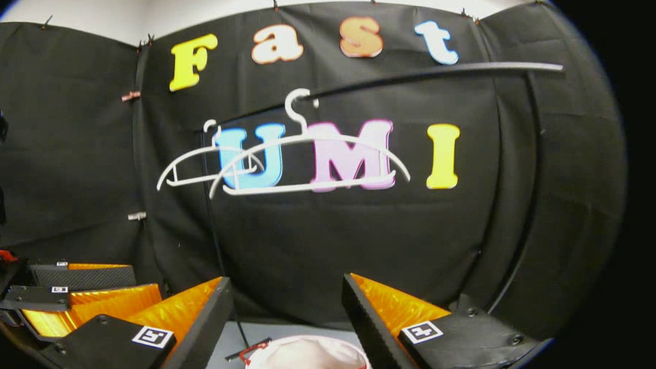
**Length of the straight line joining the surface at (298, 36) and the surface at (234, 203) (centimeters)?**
Approximately 90.3 cm.

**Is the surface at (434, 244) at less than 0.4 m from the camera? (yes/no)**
No

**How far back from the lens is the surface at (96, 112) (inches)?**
Roughly 24.4 in.

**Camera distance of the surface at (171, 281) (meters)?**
Roughly 0.979 m from the viewpoint.

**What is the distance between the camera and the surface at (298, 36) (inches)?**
Roughly 33.1 in from the viewpoint.

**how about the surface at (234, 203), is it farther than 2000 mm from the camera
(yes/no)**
No

